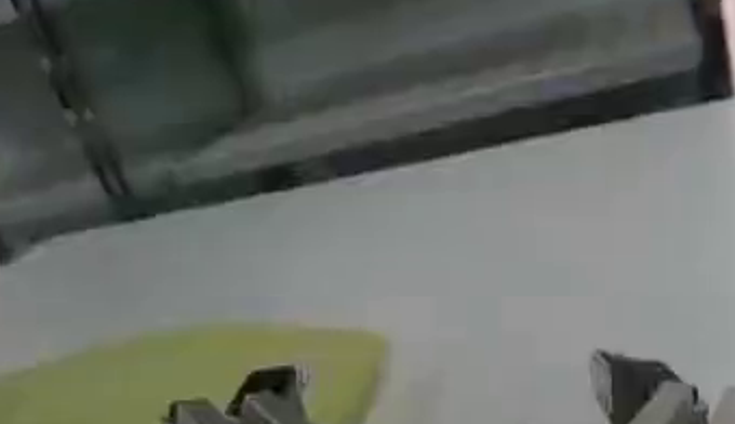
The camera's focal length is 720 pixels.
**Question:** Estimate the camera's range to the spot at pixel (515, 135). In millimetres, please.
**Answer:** The depth is 1414 mm.

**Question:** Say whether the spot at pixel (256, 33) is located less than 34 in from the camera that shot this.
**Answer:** Nope

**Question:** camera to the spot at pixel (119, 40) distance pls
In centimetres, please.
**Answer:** It's 129.6 cm away.

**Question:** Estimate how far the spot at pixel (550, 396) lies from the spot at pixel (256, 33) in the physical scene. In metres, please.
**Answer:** I get 1.385 m.

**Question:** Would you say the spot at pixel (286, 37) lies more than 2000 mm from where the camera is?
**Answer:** Nope

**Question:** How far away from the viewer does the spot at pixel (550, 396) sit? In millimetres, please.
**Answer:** I'd estimate 300 mm.

